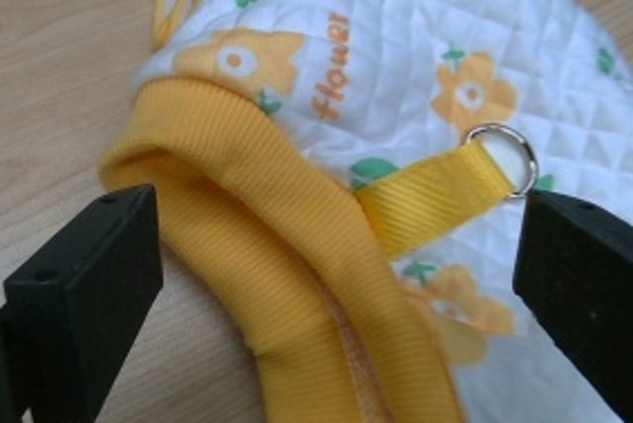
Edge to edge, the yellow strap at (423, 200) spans 1.8cm.
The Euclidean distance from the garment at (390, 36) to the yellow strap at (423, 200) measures 4.8cm.
